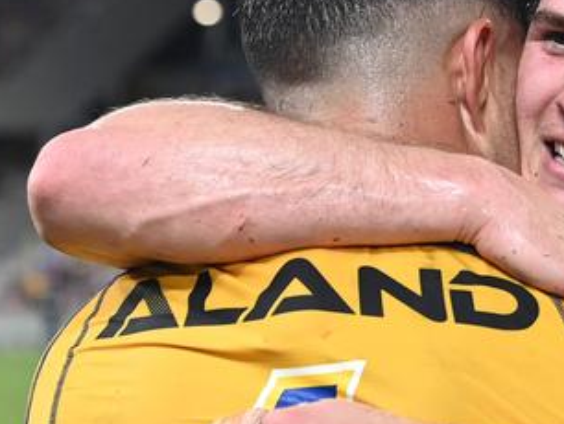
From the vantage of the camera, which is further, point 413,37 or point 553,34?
point 553,34

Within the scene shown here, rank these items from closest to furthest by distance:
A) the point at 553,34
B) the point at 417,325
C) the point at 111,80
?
the point at 417,325, the point at 553,34, the point at 111,80

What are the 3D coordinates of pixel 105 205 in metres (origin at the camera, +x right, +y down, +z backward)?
(-0.24, -0.01, -2.44)

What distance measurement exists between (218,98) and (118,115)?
149mm

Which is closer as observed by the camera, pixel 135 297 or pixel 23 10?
pixel 135 297

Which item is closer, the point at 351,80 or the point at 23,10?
the point at 351,80

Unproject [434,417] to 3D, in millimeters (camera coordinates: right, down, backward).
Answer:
(187, 253, -2143)

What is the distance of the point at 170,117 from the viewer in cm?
252

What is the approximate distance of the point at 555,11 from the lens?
2.75 metres

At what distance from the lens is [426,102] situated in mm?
2405

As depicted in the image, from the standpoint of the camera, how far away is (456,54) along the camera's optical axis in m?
2.41

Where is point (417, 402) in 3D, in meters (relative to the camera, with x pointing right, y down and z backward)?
(0.17, 0.23, -2.14)

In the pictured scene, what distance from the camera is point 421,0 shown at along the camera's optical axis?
2.38m

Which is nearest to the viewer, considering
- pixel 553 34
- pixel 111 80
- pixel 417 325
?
pixel 417 325

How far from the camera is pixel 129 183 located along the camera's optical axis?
2.43 meters

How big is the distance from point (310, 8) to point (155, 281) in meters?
0.43

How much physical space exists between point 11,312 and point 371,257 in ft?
120

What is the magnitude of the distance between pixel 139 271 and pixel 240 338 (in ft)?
1.06

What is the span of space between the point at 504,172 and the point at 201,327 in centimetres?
51

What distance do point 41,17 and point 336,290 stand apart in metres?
42.9

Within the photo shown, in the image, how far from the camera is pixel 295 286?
7.31 ft

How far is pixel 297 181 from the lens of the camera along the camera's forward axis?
91.5 inches

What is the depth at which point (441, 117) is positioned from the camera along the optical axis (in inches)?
95.9
